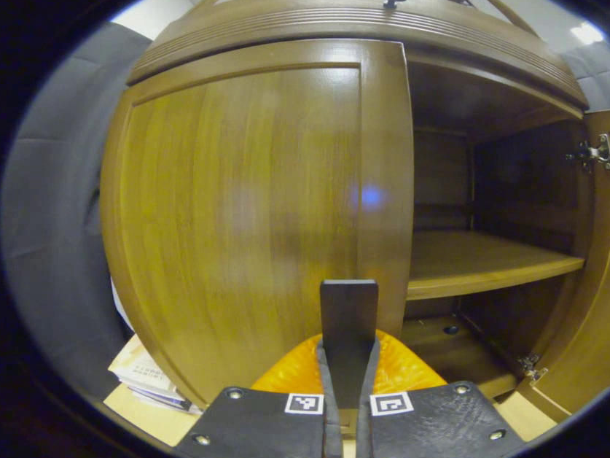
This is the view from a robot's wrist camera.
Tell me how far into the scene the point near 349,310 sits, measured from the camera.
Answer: It's about 4.7 inches away.
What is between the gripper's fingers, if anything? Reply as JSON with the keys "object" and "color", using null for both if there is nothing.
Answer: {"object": "flat rectangular piece", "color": "black"}
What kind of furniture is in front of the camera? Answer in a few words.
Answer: A wooden cabinet
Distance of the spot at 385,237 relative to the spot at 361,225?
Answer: My estimate is 0.7 inches.
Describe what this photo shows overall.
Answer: A fisheye view shows a brown wooden cabinet with its left door closed and its right side open, revealing a shelf and no visible contents. Black gripper parts with square printed markers and an orange piece are at the bottom of the view. Dark fabric hangs on the left, with a stack of papers or books near the cabinet's lower left.
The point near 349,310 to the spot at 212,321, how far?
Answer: About 5.0 inches, straight-line.
